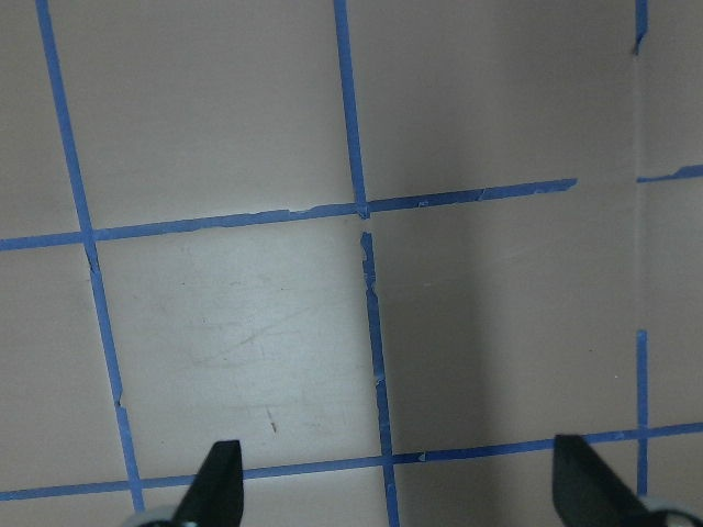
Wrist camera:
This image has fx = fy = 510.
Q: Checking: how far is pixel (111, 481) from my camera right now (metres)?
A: 0.483 m.
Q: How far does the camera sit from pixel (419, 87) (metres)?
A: 0.422 m.
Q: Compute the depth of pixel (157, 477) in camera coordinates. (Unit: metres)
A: 0.483 m.
